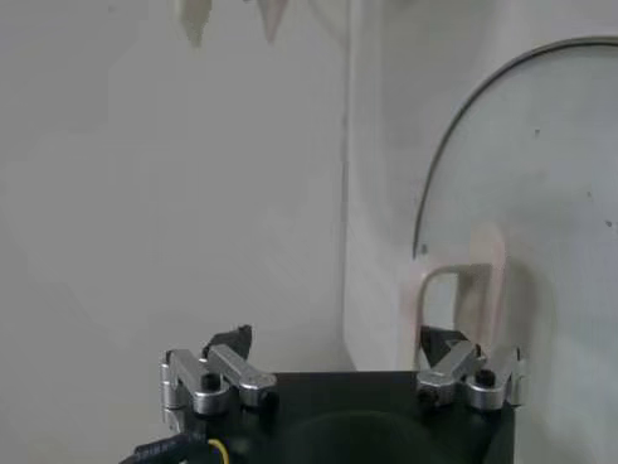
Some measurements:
What's the distance to the spot at (3, 291) from the camera position? Tell me briefly. I'd estimate 59.2 centimetres.
depth of the spot at (152, 223)
Tell me briefly. 60.3 centimetres from the camera.
From this vantage point, how far off is the spot at (54, 407)? Tell me briefly. Estimated at 64.1 centimetres.
Depth reading at the spot at (612, 255)? Tell me briefly. 17.4 centimetres from the camera.
What's the distance from my viewpoint to the spot at (554, 231)? Tell me briefly. The spot at (554, 231) sits about 20.6 centimetres away.
Please compute the straight-line distance between the spot at (612, 255) and the spot at (595, 385). Tell me briefly. I'd say 5.9 centimetres.
